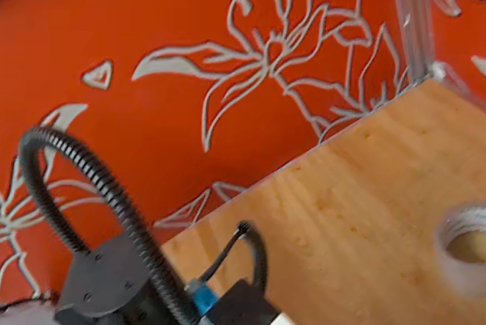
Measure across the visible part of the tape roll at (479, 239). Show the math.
Actual size ≈ 10.3 cm
Edge pixels: (479, 203), (479, 296)
Size in pixels = 296 − 203 = 93 px
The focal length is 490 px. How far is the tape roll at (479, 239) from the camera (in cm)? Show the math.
Distance from the camera = focal length × actual size / size in pixels = 490 × 10.3 / 93 = 54.3 cm
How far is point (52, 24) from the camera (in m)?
0.623
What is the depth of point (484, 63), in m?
0.737
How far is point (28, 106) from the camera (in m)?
0.659
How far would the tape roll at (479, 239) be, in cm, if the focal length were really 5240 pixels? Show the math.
Distance from the camera = focal length × actual size / size in pixels = 5240 × 10.3 / 93 = 580.3 cm
